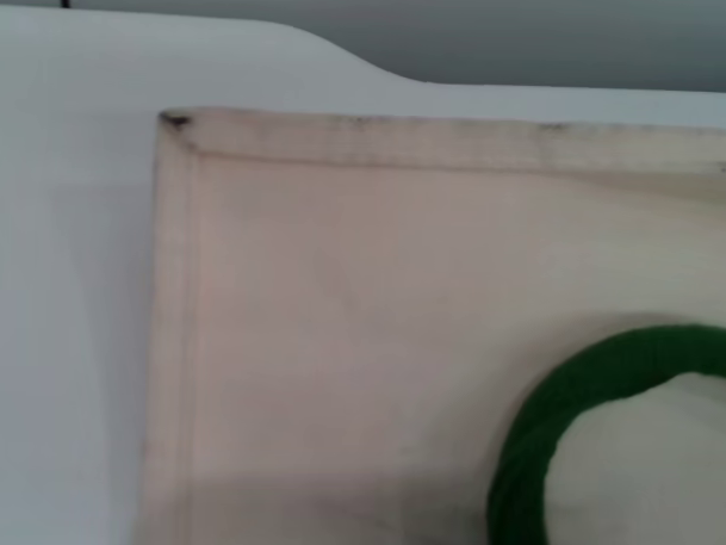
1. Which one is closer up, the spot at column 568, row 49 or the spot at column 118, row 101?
It looks like the spot at column 118, row 101 is nearer.
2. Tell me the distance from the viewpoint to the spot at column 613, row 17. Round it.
Roughly 28 cm from the viewpoint.
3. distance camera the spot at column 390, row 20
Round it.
Maybe 28 cm.
